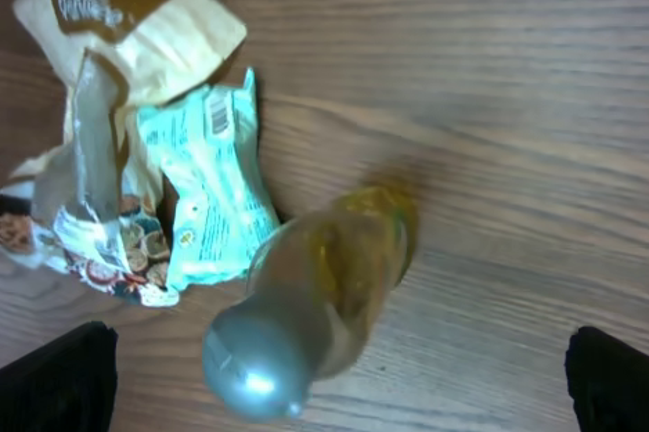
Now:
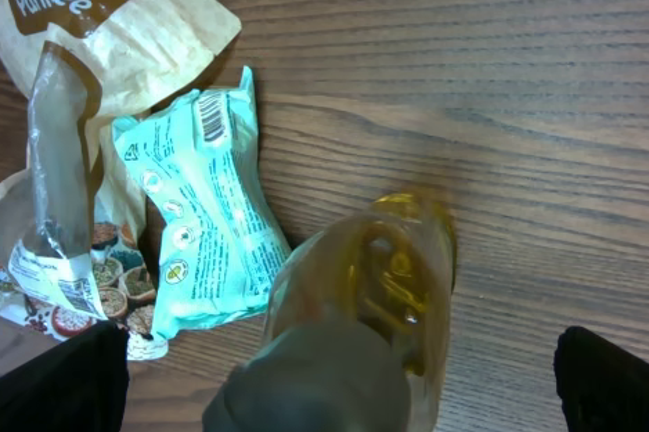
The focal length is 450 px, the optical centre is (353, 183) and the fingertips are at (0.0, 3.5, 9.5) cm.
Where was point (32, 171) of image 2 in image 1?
[74, 151]
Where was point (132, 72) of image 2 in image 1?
[154, 72]
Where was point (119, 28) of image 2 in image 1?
[144, 36]
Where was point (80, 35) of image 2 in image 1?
[113, 43]
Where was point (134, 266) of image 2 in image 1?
[153, 231]
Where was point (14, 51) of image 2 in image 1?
[57, 49]
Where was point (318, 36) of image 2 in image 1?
[312, 46]
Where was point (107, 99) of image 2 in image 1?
[133, 93]
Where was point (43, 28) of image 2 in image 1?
[82, 33]
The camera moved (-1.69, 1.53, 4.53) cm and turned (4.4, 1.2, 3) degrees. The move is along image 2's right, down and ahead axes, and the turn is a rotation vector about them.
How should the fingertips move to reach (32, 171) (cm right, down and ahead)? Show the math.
Match in image 1: (74, 151)
Lens distortion: small
Without the rotation = (74, 151) rotated by (-4.4, -1.2, -3) degrees = (61, 200)
Shift in x = 61 - 32 = 29 px
Pixels from centre = 61 - 353 = -292 px
Depth = (focal length · move right - pixels from centre · move ahead) / shift = (450 · (-1.69) - (-292) · 4.53) / 29 = (-760.5 - (-1322.76)) / 29 = 562.26 / 29 = 19.4 cm
Right of the camera ≈ -14.0 cm
Down from the camera ≈ -0.6 cm
Offset = (right, down, depth) - fingertips = (-14.0, -0.6, 19.4) - (0.0, 3.5, 9.5) = (-14.0, -4.1, 9.9) cm
Would closing now pinch that exact spot? no
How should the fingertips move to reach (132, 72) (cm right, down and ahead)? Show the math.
Match in image 1: (154, 72)
Lens distortion: small
Without the rotation = (154, 72) rotated by (-4.4, -1.2, -3) degrees = (141, 118)
Shift in y = 118 - 72 = 46 px
Pixels from centre = 118 - 183 = -65 px
Depth = (focal length · move down - pixels from centre · move ahead) / shift = (450 · 1.53 - (-65) · 4.53) / 46 = (688.5 - (-294.45)) / 46 = 982.95 / 46 = 21.4 cm
Right of the camera = (x - centre x) · depth / focal length = (132 - 353) · 21.4 / 450 = -10.5 cm
Down from the camera = (y - centre y) · depth / focal length = (72 - 183) · 21.4 / 450 = -5.3 cm
Offset = (right, down, depth) - fingertips = (-10.5, -5.3, 21.4) - (0.0, 3.5, 9.5) = (-10.5, -8.8, 11.9) cm
Would closing now pinch that exact spot? no
